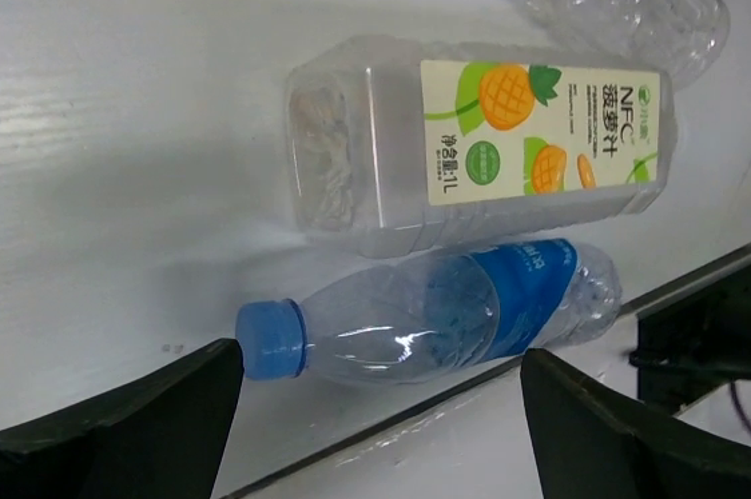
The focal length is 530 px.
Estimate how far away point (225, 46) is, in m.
0.219
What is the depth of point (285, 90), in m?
0.236
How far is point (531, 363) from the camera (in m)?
0.138
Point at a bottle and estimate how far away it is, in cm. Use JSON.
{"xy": [424, 146], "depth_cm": 18.8}
